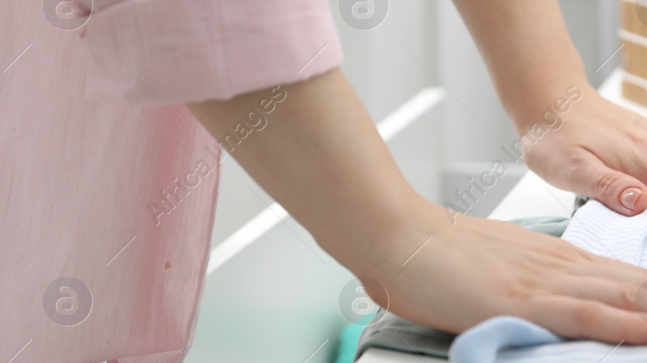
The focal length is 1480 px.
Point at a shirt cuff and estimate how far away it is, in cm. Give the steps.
Location: (213, 39)
Endpoints: (95, 60), (332, 18)
Apparent span = √((332 - 95)² + (60 - 18)²) = 241 px
Real span ≈ 12.6 cm
Distance from the camera = focal length · real span / apparent span = 1480 · 12.6 / 241 = 77.4 cm
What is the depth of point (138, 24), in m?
0.772
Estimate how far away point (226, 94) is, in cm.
77.7
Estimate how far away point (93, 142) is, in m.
0.947
